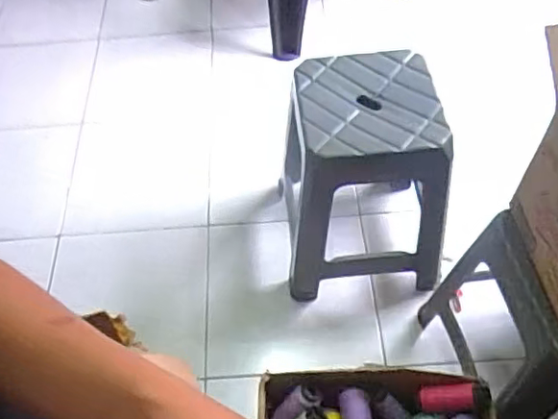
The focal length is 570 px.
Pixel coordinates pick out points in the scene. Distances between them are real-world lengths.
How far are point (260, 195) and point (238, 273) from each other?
23.9 centimetres

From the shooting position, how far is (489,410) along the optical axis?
0.907 m

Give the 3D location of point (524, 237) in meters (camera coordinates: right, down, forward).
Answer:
(0.388, 0.044, 0.927)

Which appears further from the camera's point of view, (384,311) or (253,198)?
(253,198)

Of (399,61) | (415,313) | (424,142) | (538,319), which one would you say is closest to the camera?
(538,319)

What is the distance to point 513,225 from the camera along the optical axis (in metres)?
0.941

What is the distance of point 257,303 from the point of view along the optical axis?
1.437 metres

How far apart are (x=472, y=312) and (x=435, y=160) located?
50.1cm

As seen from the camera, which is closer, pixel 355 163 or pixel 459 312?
pixel 355 163

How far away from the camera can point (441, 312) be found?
1283 mm

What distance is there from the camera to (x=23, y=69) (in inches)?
74.70

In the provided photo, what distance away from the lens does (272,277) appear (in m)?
1.438

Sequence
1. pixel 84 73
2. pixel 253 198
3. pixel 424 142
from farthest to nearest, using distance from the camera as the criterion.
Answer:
pixel 84 73 → pixel 253 198 → pixel 424 142

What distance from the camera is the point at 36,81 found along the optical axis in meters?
1.903

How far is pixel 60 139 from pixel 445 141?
1.140m

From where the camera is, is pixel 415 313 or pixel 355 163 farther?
pixel 415 313

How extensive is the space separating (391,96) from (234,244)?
1.953ft

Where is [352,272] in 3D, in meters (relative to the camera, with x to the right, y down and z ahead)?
(0.168, 0.142, 1.327)

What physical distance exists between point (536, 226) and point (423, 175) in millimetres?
236

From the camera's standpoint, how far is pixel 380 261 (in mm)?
1297

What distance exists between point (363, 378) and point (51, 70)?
1.484 metres

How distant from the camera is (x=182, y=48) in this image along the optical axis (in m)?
1.958

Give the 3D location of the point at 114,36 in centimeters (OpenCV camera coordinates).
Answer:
(-58.3, -61.2, 199.1)
